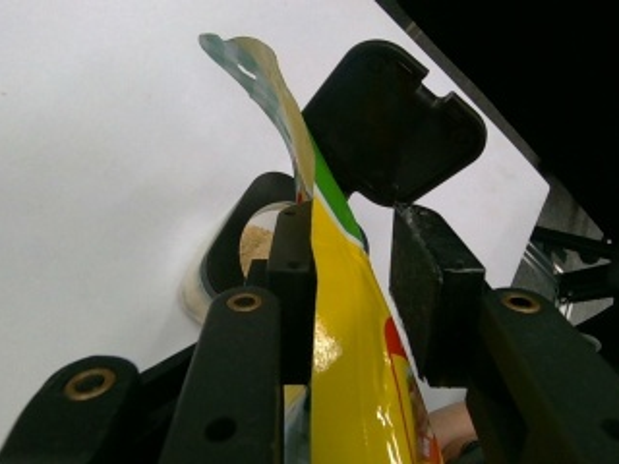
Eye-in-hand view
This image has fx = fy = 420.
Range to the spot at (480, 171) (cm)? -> 41.2
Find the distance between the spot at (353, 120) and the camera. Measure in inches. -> 7.7
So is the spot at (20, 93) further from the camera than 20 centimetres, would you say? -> yes
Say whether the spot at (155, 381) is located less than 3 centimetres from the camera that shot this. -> no
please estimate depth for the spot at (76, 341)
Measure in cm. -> 22.8
